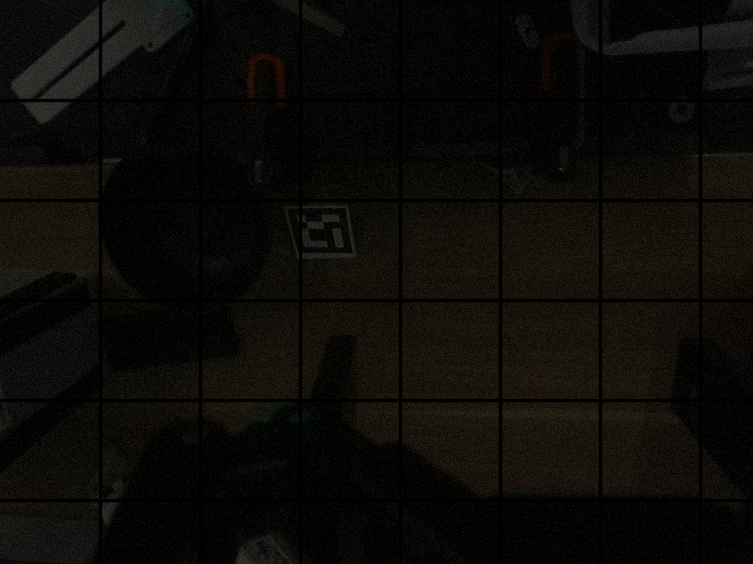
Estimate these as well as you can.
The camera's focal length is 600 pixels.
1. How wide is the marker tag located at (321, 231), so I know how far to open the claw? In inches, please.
2.7 inches.
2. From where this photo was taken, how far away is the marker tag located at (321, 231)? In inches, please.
24.4 inches.
